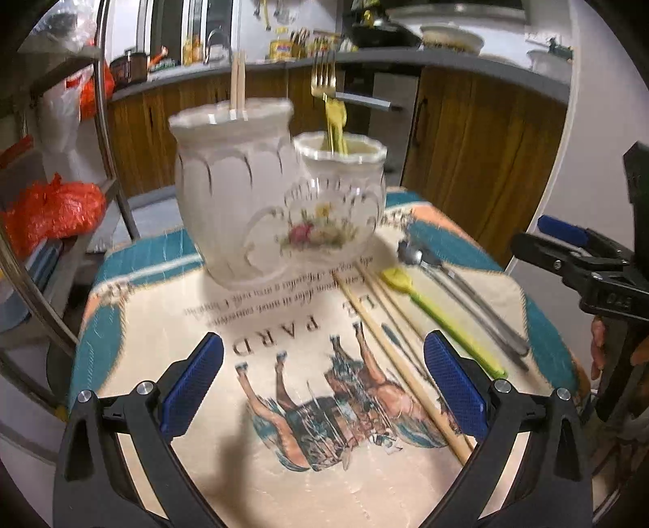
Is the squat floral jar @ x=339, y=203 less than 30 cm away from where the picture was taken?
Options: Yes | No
Yes
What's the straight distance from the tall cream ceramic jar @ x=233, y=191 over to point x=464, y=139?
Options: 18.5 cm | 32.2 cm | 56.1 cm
56.1 cm
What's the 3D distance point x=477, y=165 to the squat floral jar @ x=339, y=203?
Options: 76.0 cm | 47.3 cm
47.3 cm
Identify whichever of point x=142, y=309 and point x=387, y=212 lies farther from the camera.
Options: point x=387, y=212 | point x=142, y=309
point x=387, y=212
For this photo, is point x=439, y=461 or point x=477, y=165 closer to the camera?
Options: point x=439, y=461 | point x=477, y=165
point x=439, y=461
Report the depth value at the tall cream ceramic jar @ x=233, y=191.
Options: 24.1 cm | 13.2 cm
13.2 cm
